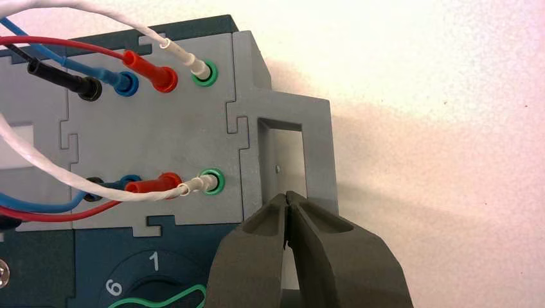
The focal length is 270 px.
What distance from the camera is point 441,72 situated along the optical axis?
0.204m

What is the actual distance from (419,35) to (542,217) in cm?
15.7

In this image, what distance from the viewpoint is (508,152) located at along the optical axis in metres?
0.196

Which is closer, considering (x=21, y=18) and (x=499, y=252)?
(x=499, y=252)

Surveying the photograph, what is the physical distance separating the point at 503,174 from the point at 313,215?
0.582 ft

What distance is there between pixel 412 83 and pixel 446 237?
0.118 metres

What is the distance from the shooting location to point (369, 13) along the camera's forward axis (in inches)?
8.38

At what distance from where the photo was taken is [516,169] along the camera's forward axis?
0.638 feet

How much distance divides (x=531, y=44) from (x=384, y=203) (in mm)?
155

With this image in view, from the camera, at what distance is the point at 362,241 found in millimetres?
82

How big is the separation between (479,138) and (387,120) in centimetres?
6.6

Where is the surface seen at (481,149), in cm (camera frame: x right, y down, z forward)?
(15.6, -0.4, 19.8)

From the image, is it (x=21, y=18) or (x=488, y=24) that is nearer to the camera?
(x=488, y=24)

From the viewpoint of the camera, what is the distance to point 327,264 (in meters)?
0.074

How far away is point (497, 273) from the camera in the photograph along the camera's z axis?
19.4 centimetres

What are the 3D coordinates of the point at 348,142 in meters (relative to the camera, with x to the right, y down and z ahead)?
(0.062, -0.010, 0.212)

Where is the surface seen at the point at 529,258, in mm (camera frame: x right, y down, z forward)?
(184, 73, 191)

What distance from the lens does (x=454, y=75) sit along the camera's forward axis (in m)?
0.202

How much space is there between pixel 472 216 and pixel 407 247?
0.052 m

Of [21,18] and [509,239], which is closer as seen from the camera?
[509,239]

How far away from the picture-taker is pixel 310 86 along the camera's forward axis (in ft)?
0.714
